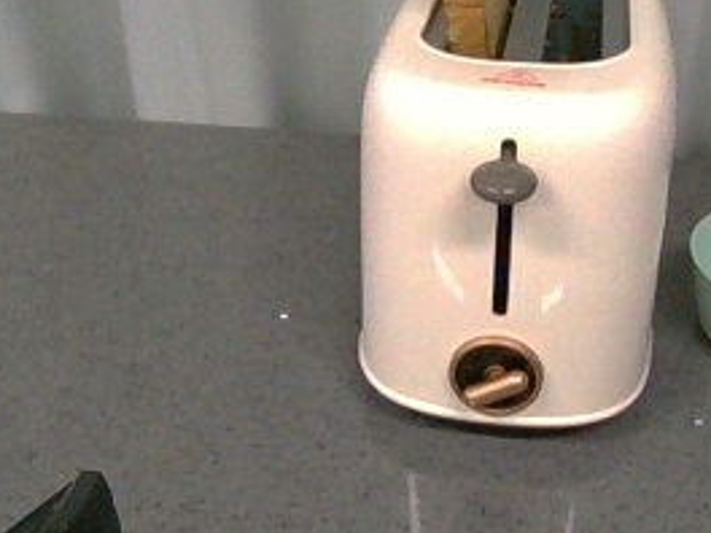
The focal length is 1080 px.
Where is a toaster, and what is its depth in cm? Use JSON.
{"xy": [515, 168], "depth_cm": 38.6}
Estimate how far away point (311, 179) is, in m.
0.708
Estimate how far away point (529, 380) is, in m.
0.439
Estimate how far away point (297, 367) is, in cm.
52.4
